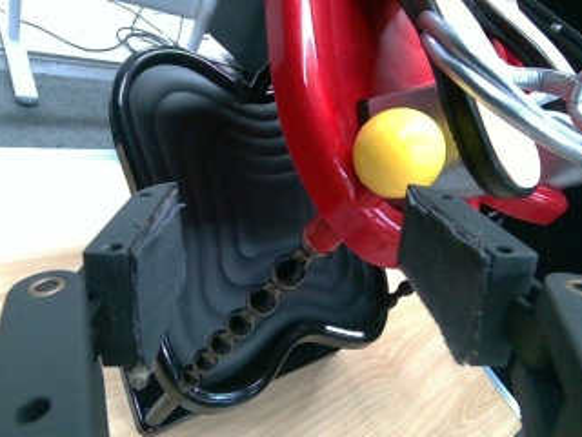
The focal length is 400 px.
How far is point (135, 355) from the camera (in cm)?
7.8
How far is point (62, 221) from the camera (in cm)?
44.4
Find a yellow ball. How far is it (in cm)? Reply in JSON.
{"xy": [399, 150], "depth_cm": 13.2}
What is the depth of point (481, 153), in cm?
13.7
